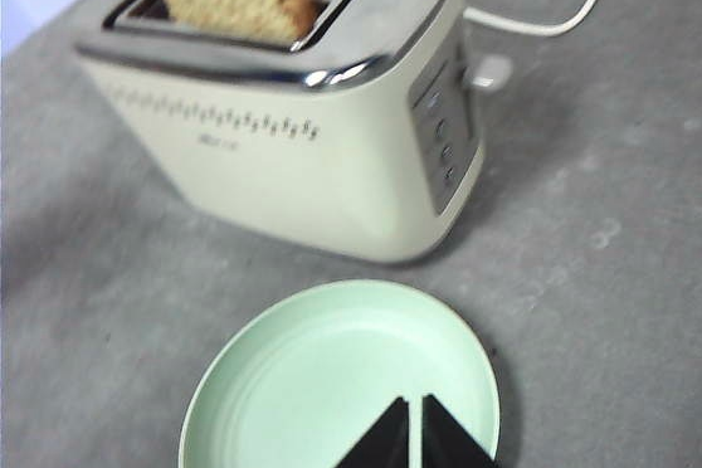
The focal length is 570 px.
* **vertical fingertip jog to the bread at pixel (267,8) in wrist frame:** 3.8 inches up
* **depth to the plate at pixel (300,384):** 15.4 inches
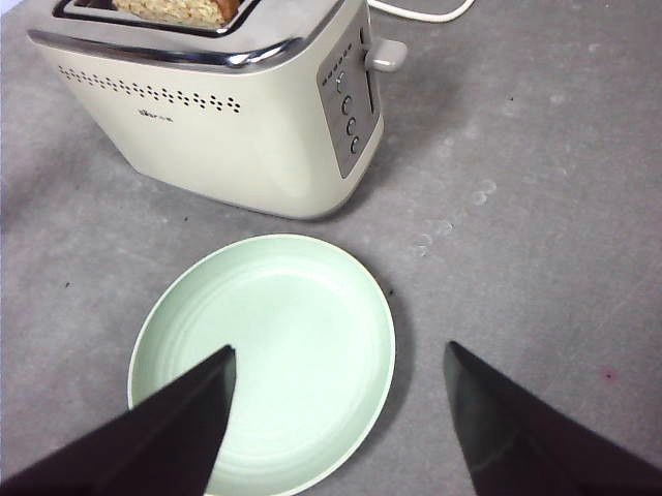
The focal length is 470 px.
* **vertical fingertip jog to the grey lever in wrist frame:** 3.1 inches up
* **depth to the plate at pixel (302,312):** 14.9 inches
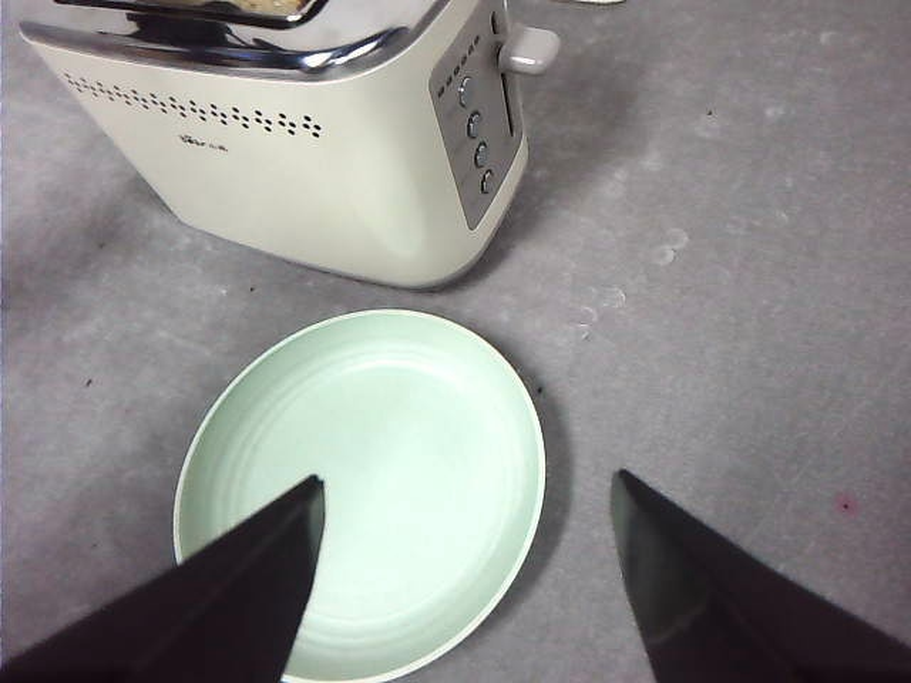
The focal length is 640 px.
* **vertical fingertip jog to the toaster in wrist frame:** 2.1 inches up
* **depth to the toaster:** 11.7 inches
